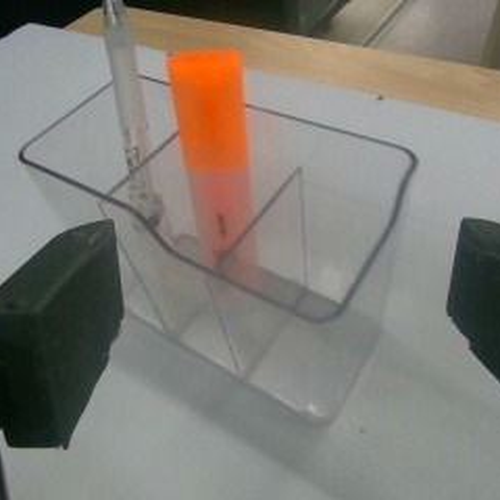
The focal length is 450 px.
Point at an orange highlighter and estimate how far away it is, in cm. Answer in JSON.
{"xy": [203, 69], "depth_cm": 14.5}
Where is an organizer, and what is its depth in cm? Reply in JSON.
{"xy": [273, 315], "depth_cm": 13.2}
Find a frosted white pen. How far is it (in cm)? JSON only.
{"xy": [117, 30], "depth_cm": 17.6}
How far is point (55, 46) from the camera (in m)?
0.45
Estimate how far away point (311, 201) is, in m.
0.18
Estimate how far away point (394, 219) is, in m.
0.14
